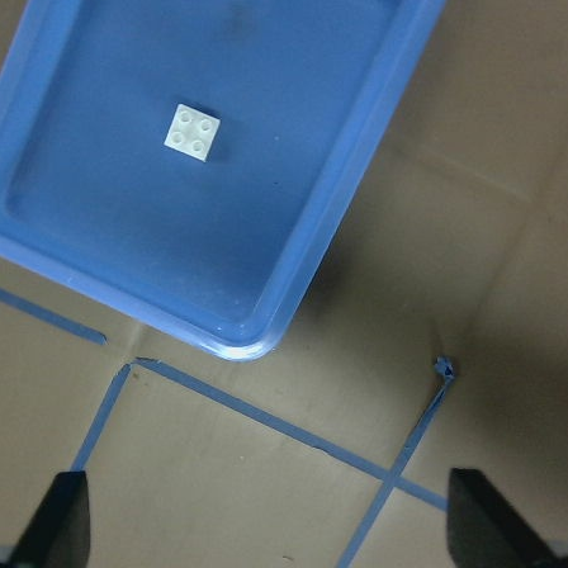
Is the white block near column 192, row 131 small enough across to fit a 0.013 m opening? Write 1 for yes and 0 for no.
0
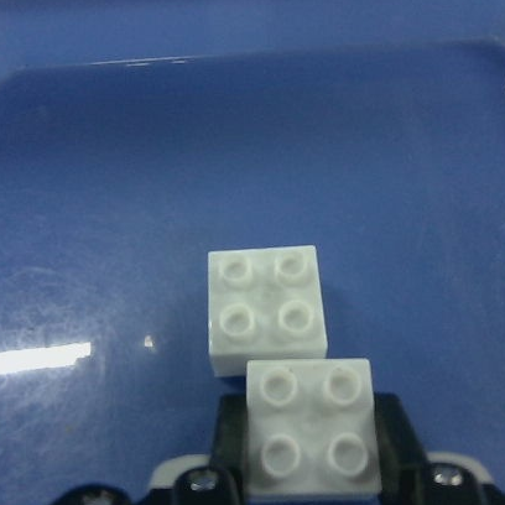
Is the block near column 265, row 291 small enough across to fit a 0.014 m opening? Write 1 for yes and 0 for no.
0
